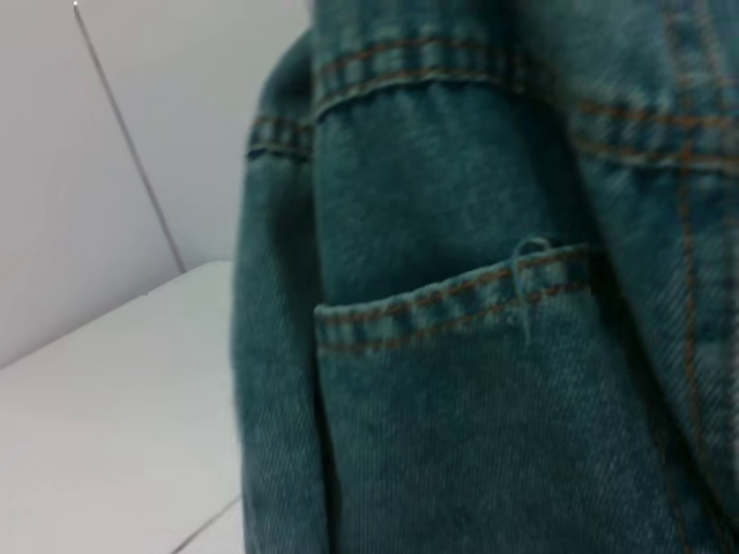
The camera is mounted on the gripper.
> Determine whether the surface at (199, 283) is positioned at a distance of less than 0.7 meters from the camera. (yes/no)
no
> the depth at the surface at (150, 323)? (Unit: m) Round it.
0.85 meters
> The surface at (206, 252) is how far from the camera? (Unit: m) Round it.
1.03 meters
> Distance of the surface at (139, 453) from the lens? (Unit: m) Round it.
0.52 meters
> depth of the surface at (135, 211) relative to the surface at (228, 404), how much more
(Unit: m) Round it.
0.45 meters
